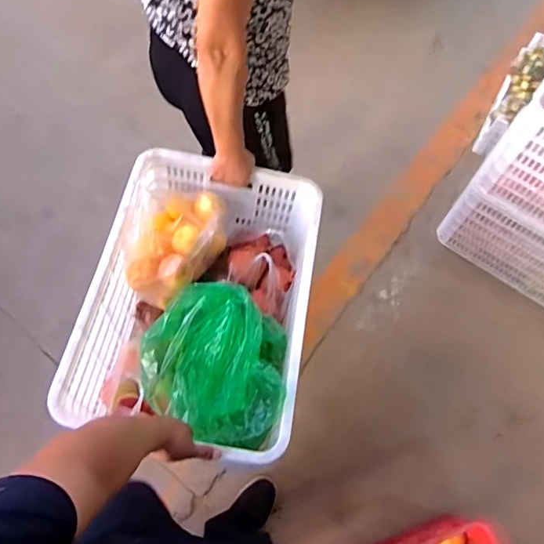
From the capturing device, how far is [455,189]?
1742 millimetres

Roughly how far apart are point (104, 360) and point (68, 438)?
0.58 meters

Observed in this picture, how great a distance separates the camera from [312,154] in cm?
192.0

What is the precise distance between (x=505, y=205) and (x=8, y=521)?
53.26 inches

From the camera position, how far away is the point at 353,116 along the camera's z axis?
6.555 ft

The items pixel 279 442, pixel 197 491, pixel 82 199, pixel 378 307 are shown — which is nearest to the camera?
pixel 279 442

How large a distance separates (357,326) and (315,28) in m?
1.37

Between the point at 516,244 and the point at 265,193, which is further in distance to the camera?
the point at 516,244

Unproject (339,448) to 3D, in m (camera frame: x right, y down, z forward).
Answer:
(0.208, 0.549, 1.482)

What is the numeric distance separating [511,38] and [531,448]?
1.63 m

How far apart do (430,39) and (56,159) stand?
168.3 cm

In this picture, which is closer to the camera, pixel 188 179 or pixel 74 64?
pixel 188 179

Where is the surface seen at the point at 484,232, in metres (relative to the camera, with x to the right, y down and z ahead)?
(0.657, -0.122, 1.483)

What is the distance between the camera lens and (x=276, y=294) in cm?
104.8

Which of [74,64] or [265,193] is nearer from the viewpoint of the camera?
[265,193]

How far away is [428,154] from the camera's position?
1.88m

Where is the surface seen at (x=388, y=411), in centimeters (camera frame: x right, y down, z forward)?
(37.2, 44.7, 152.8)

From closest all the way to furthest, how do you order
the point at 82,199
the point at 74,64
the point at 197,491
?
the point at 197,491 < the point at 82,199 < the point at 74,64

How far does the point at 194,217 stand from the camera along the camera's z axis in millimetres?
1043

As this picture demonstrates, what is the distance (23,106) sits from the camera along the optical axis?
1948 mm

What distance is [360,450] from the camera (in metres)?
1.49

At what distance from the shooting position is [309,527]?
1.35m

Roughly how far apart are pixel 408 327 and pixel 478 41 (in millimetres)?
1370
